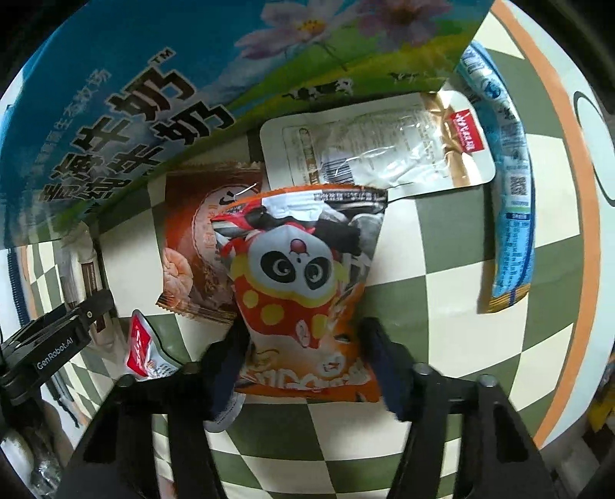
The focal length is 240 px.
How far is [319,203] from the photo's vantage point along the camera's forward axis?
7.9 cm

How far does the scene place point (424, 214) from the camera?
0.356 ft

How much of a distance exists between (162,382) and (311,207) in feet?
0.28

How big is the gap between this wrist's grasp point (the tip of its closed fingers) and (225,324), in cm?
5.0

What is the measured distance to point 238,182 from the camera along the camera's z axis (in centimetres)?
11.8

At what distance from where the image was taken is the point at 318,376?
0.10 metres

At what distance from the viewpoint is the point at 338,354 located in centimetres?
9.9

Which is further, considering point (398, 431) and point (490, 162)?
point (398, 431)

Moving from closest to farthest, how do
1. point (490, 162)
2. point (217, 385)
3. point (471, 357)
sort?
point (217, 385), point (490, 162), point (471, 357)

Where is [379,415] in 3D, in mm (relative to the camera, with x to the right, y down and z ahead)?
(51, 106, 132)

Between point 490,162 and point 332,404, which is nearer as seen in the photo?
point 490,162

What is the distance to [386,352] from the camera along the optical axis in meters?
0.08

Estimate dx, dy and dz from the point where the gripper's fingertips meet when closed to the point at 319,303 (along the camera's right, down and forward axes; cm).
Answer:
(0.4, -2.1, -4.3)

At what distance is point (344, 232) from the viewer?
0.261ft

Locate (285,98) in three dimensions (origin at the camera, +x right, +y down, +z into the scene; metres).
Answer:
(-0.009, -0.074, 0.090)

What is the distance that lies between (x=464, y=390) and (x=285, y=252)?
8.3 centimetres

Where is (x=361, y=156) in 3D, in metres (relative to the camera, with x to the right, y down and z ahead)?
(0.028, -0.051, 0.108)

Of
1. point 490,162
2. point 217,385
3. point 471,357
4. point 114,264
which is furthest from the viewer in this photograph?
point 114,264

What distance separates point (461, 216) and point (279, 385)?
0.13 meters

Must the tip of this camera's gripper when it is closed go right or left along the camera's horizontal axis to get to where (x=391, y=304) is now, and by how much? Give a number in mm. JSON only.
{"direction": "right", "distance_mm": 44}

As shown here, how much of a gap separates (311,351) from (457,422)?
0.15 meters

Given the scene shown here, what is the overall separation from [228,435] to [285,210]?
198 millimetres

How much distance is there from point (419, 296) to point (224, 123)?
5.26 inches

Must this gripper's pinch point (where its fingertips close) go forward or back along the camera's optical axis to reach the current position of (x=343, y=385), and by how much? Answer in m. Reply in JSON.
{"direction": "back", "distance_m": 0.025}

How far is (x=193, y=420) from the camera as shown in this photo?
0.172 feet

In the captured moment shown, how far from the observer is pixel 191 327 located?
142 millimetres
